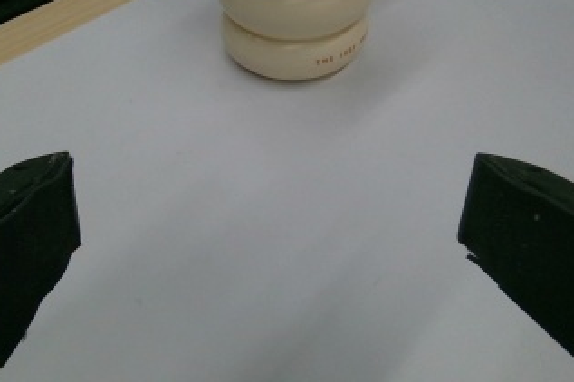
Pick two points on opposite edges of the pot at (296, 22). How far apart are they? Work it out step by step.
Physical size: about 8.9 cm
Opposite edges: (223, 14), (366, 14)
Apparent size = 366 - 223 = 143 px
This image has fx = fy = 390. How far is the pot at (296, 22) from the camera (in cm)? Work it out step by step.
Distance from the camera = focal length * physical size / apparent size = 390 * 8.9 / 143 = 24.3 cm
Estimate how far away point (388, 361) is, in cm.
16.1
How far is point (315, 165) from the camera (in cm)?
22.5
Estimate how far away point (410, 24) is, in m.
0.305
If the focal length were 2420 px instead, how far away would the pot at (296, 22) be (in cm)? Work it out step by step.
Distance from the camera = focal length * physical size / apparent size = 2420 * 8.9 / 143 = 150.6 cm
